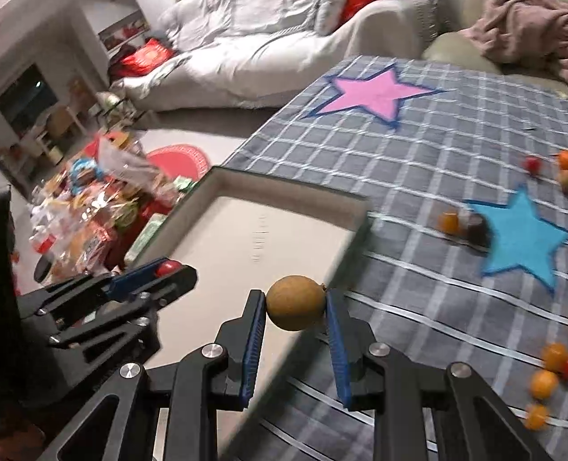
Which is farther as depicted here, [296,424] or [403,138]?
[403,138]

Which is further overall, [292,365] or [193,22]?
[193,22]

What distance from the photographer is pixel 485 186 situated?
0.236 m

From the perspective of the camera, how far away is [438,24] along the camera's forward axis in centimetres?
73.3

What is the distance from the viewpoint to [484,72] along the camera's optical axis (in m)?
0.363

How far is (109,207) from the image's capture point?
600 millimetres

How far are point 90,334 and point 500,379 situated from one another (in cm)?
26.6

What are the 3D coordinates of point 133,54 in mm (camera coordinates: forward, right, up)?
(1885, -1401, 1611)

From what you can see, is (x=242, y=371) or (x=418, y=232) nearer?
(x=242, y=371)

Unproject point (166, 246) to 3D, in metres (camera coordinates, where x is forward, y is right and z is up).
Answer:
(0.305, -0.139, -0.019)

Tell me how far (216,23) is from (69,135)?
3.760m

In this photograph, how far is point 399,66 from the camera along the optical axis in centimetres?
44.4

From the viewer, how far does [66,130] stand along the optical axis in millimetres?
3465

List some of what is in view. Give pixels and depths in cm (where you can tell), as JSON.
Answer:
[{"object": "red fruit", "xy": [166, 266], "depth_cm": 18.7}, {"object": "blue star", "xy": [521, 232], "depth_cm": 19.2}, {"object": "tan round fruit", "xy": [297, 300], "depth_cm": 12.1}, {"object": "grey checked cloth", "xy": [434, 138], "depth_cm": 30.0}, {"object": "pink blanket", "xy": [546, 26]}]

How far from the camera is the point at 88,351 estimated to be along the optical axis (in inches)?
3.69

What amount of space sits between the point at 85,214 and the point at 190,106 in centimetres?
145.2

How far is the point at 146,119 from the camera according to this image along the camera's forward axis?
2.529 m

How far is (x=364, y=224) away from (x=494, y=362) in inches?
6.42
